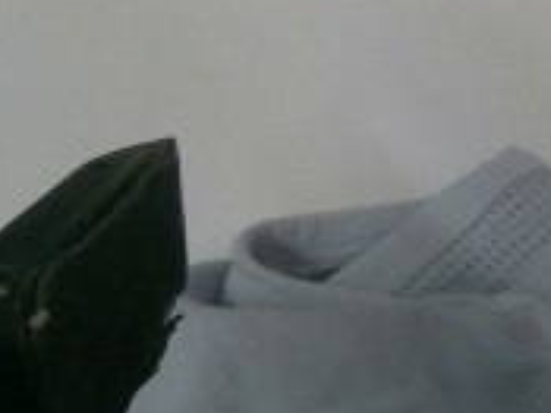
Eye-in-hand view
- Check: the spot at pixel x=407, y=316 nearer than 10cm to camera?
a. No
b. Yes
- a
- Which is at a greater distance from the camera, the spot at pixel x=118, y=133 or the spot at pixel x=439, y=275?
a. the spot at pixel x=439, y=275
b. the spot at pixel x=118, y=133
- b
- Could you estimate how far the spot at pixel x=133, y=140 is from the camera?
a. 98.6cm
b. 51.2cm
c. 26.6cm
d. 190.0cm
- c
